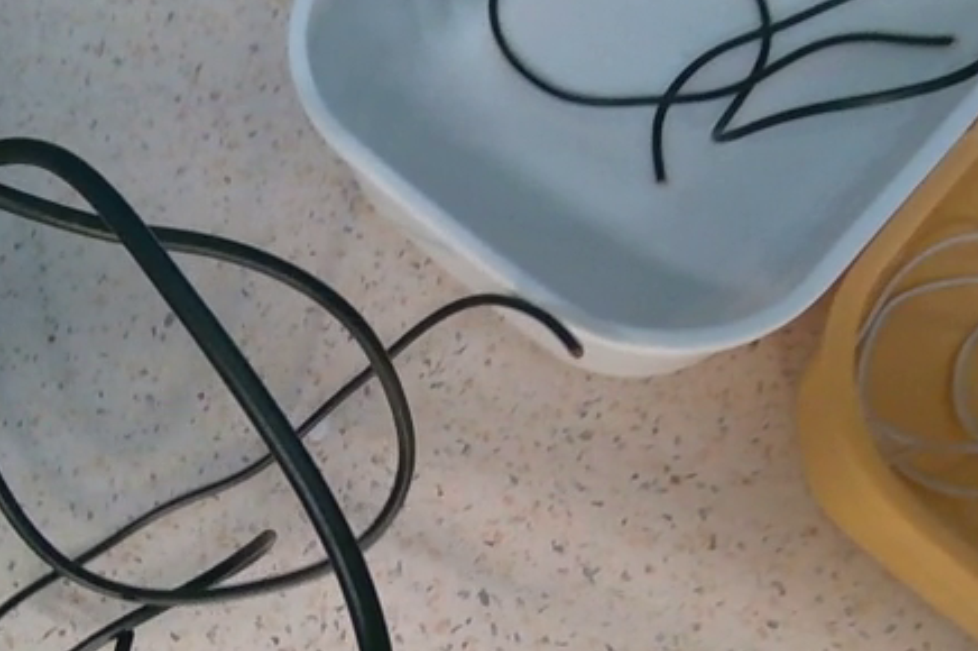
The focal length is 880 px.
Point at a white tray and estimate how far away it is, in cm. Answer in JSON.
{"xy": [526, 187], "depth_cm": 28.9}
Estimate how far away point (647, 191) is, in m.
0.284
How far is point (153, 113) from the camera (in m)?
0.314
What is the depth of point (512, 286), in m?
0.215
